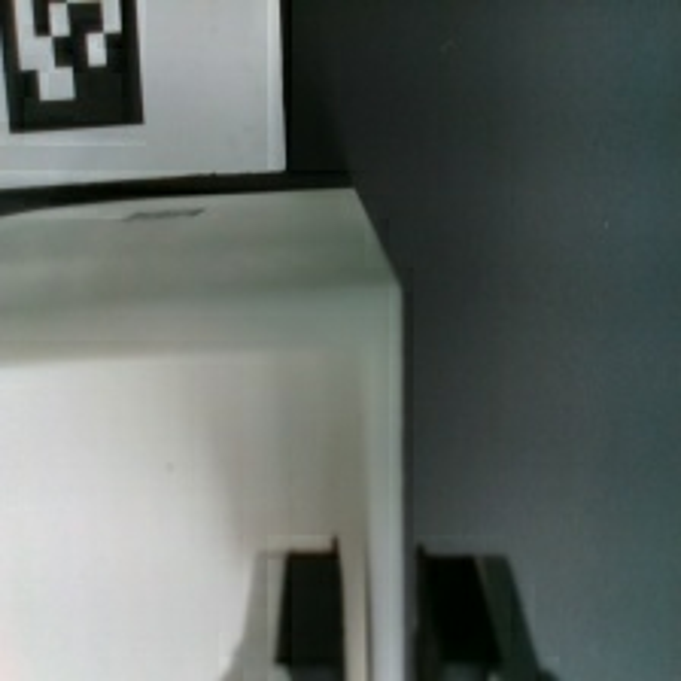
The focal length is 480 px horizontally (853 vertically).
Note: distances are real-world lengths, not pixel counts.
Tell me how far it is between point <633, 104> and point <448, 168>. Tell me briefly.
Around 0.070 m, point to point.
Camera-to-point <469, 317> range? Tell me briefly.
The camera is 0.188 m from point <469, 317>.
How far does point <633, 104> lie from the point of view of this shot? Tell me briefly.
Roughly 0.180 m from the viewpoint.
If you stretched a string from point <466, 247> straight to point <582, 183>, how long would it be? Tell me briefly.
About 0.045 m apart.
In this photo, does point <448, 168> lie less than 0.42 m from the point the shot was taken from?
Yes.
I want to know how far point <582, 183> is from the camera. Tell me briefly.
Roughly 0.183 m from the viewpoint.
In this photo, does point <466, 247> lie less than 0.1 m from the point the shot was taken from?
No.
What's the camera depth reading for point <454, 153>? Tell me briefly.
0.180 m or so.
